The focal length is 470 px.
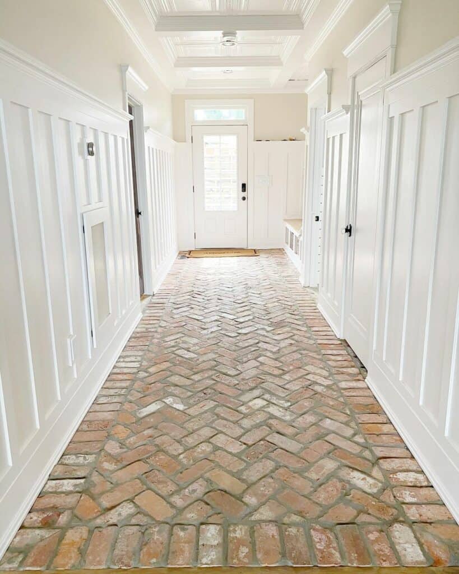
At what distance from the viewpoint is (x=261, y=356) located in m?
3.64

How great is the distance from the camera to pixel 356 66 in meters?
3.42

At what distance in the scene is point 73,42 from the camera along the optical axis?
276 centimetres

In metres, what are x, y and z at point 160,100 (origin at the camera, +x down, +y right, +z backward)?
(-2.54, -0.94, -6.41)

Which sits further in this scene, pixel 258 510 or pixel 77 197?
pixel 77 197

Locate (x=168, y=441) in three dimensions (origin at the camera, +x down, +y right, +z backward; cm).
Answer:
(83, -32, -252)

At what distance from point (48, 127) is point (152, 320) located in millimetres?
2494

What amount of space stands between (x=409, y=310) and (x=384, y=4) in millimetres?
1821

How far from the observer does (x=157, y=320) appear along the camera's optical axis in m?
4.57

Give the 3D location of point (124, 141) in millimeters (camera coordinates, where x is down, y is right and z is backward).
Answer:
(-1261, -909, -4082)

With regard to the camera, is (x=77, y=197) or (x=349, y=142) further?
(x=349, y=142)

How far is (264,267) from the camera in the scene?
6.86 m

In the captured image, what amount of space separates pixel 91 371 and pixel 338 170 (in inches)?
104

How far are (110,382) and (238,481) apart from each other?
139 cm

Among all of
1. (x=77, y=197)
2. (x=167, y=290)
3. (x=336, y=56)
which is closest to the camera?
(x=77, y=197)

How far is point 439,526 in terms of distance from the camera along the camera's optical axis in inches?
74.7

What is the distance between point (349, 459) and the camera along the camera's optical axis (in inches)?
92.4

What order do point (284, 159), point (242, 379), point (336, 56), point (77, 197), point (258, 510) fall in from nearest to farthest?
1. point (258, 510)
2. point (77, 197)
3. point (242, 379)
4. point (336, 56)
5. point (284, 159)

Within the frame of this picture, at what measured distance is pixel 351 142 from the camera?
12.1 feet

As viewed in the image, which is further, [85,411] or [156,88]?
[156,88]

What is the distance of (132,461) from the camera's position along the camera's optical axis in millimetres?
2355

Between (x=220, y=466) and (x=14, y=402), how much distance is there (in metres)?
1.01

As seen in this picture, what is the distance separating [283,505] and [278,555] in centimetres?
28
